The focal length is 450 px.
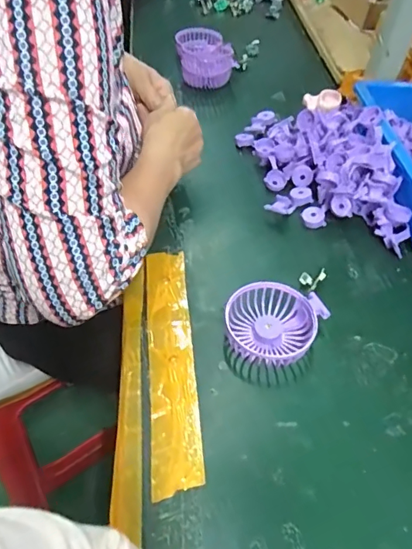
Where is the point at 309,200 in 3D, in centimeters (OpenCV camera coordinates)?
(13.7, -9.8, 59.8)

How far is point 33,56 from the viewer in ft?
1.002

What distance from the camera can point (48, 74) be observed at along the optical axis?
31.0cm

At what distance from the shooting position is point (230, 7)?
3.369 feet

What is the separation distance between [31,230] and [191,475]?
241 mm

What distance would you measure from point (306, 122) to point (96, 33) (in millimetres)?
388

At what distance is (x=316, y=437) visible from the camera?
40.5 centimetres

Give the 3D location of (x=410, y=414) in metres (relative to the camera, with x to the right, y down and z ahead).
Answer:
(0.189, 0.130, 0.418)

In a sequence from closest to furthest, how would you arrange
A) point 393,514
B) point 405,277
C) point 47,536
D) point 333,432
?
point 47,536, point 393,514, point 333,432, point 405,277

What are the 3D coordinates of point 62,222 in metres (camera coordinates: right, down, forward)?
(-0.111, -0.040, 0.343)

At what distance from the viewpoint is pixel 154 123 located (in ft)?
1.716

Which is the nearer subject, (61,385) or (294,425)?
(294,425)

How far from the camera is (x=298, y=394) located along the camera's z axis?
16.90 inches

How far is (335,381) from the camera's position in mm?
438

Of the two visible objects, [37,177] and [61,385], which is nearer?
[37,177]

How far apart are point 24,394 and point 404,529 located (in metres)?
0.556

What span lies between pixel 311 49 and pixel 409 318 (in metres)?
0.673

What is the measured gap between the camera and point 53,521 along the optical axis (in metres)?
0.226

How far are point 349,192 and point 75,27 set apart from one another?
0.381 metres

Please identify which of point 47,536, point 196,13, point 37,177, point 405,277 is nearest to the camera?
point 47,536

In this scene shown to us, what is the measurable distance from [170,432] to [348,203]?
1.188ft

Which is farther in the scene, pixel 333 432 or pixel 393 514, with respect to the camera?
pixel 333 432

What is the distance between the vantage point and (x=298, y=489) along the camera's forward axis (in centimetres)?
37.5
